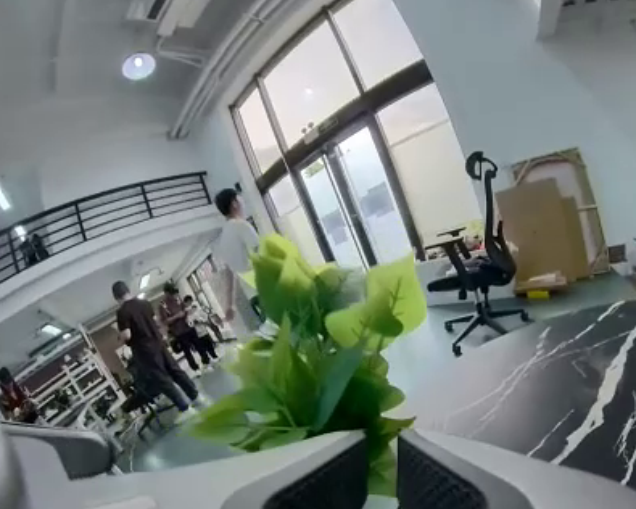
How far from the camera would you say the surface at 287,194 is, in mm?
4679 mm
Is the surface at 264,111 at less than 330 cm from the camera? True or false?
False
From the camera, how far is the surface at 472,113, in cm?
219.6 cm
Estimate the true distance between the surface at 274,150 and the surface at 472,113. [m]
3.375 m
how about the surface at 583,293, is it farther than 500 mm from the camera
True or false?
True
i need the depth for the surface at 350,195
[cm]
379.8 cm
